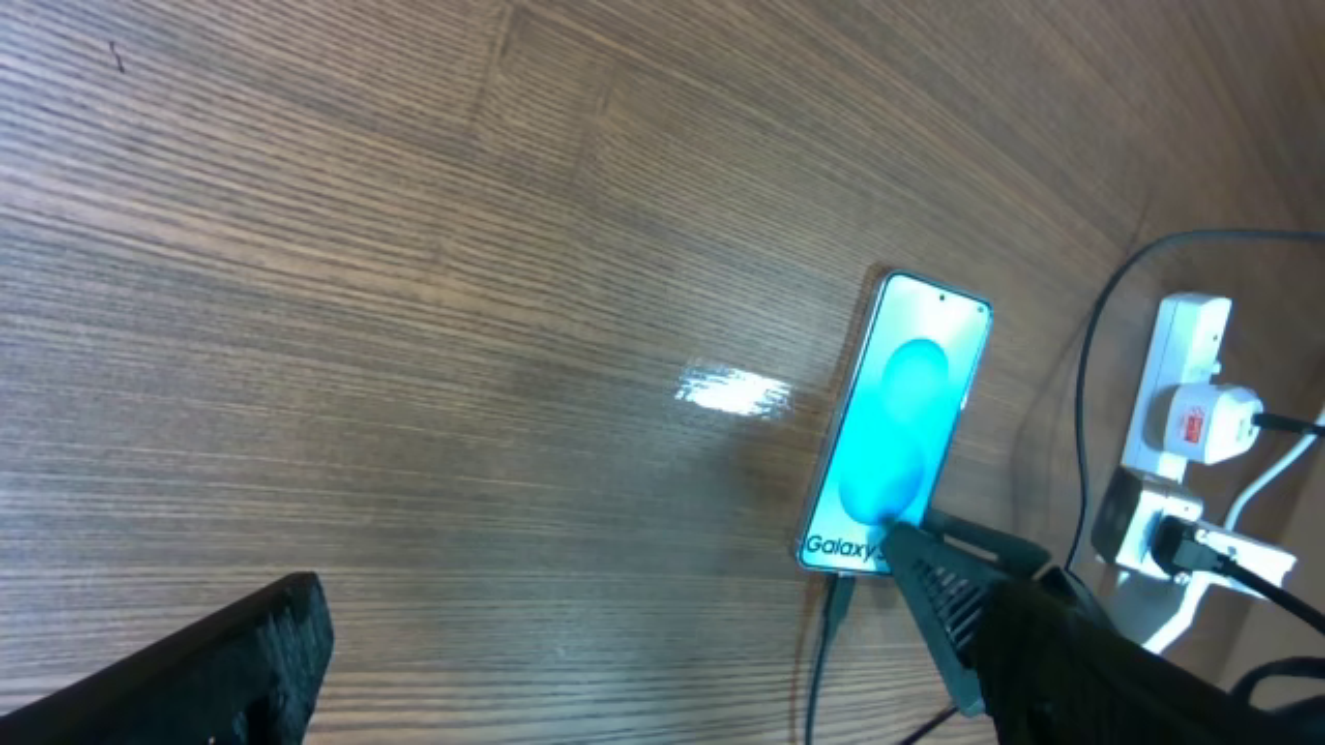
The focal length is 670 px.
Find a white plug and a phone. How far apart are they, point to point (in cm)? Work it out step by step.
White plug: pixel (1212, 431), depth ~ 42.8 cm
Phone: pixel (926, 328), depth ~ 31.8 cm
Offset across the image ~ 23.6 cm
Depth offset = 42.8 - 31.8 = 11.0 cm
Straight-line distance = sqrt(offset across the image**2 + depth offset**2) = sqrt(23.6**2 + 11.0**2) = 26.0 cm
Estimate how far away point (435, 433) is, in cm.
22.0
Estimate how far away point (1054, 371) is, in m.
0.405
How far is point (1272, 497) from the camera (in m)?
0.680
